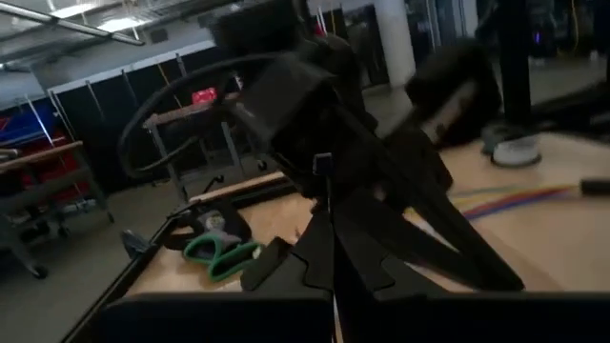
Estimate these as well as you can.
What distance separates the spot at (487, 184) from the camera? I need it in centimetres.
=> 43.3
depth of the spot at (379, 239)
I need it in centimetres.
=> 15.3
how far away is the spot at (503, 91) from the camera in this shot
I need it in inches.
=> 23.3
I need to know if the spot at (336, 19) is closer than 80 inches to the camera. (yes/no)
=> No
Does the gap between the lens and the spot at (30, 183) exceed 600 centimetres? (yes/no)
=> No
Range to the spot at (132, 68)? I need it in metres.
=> 3.767
